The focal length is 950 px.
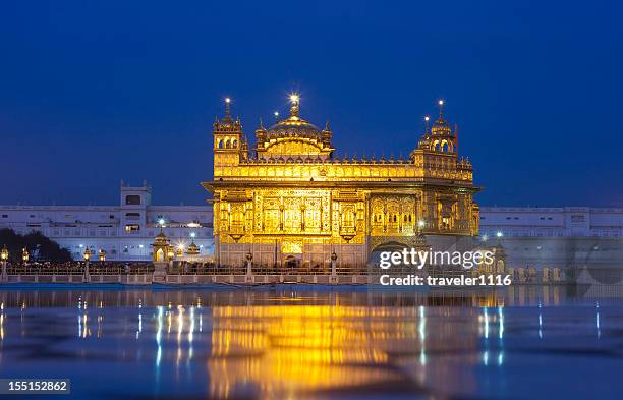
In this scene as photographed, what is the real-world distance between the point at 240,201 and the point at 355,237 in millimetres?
6955

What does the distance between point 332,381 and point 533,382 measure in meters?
2.71

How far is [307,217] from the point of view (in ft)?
180

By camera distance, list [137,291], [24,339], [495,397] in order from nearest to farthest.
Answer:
[495,397], [24,339], [137,291]

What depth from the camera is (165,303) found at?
30.7 meters

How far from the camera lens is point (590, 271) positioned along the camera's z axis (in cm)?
5781

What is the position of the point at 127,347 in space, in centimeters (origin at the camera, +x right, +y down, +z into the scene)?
(-318, 256, 1642)

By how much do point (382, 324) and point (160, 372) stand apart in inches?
354

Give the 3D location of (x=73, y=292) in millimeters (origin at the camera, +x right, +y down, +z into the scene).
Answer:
(-9994, 3895, 39875)

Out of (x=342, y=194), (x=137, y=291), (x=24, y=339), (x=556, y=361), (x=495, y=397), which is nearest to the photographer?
(x=495, y=397)

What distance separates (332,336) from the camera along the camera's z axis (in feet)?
60.1

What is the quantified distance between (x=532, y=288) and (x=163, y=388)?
35617 mm

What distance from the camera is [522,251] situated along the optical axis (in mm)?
61250

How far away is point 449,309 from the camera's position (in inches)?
1076

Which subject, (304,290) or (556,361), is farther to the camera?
(304,290)

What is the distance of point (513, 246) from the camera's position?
199 feet

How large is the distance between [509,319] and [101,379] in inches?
511

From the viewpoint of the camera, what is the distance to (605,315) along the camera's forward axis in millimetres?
25297

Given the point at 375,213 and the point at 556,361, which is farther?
the point at 375,213

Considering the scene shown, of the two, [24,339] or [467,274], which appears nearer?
[24,339]

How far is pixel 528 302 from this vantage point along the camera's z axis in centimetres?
3131

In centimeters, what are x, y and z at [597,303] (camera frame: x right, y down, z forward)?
(937, 341, 3111)

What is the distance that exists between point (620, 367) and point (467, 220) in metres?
43.2
